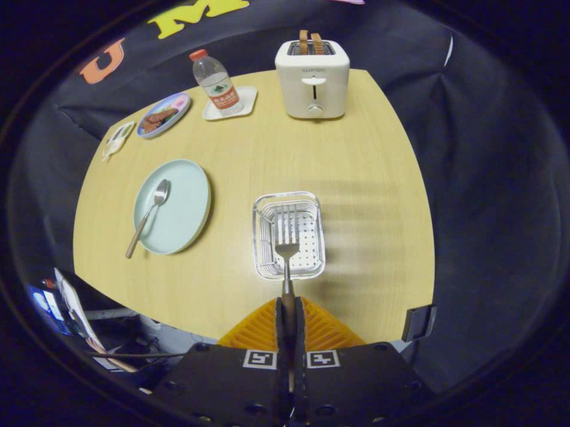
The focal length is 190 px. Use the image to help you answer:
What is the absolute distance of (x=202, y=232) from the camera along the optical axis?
1.080 feet

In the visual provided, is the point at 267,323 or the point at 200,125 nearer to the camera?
the point at 267,323

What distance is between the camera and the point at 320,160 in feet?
1.083

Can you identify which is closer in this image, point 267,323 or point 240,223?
point 267,323

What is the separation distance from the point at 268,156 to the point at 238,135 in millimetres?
102

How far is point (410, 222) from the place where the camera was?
274mm

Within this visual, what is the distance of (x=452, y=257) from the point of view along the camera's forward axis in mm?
385

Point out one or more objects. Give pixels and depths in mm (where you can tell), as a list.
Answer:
- small patterned plate (164, 114): 408 mm
- table (370, 177): 307 mm
- white toaster (313, 79): 224 mm
- little white dish (119, 137)
- pale green plate (182, 208): 343 mm
- water bottle (215, 83)

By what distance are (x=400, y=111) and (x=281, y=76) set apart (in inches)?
27.05

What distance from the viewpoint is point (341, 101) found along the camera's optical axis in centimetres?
28.2

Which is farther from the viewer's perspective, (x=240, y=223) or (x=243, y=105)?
(x=243, y=105)

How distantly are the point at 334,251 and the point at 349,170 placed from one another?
0.531ft

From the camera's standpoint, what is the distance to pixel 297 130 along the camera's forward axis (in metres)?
0.355

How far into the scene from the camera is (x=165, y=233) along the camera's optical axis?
335 millimetres

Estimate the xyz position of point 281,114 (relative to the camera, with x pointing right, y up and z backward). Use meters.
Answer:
(-0.009, 0.253, -0.373)

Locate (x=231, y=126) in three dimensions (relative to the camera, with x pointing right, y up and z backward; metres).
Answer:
(-0.124, 0.232, -0.386)

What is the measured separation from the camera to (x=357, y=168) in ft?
1.033

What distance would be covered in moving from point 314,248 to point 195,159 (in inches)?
13.02
